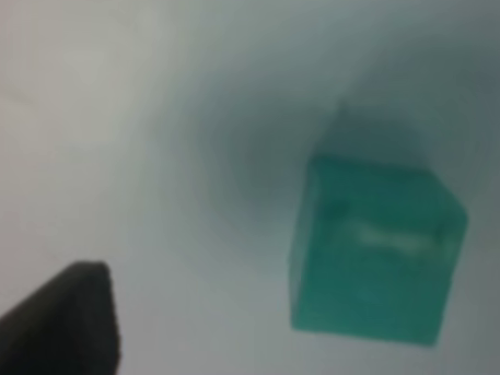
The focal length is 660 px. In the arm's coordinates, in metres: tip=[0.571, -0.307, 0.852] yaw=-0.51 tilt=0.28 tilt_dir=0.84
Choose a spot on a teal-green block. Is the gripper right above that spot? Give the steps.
Teal-green block: pixel (375, 246)
Where the gripper would land: (305, 200)
Gap right in the picture ≈ 0.016 m
Gap up in the picture ≈ -0.007 m
Picture right, in the arm's axes = (cos(yaw), sin(yaw)) = (cos(-0.51), sin(-0.51)) = (0.873, -0.488)
Picture up, in the arm's axes = (-sin(yaw), cos(yaw)) = (0.488, 0.873)
Move = gap right × picture right + gap up × picture up = 0.016 × (0.873, -0.488) + (-0.007) × (0.488, 0.873) = (0.011, -0.014) m
Goal = tip + move = (0.571, -0.307) + (0.011, -0.014) = (0.582, -0.321) m
Distance to move = √(0.011² + (-0.014)²) = 0.018 m
Lined up (within 0.02 m)? 0.018 < 0.02, so yes
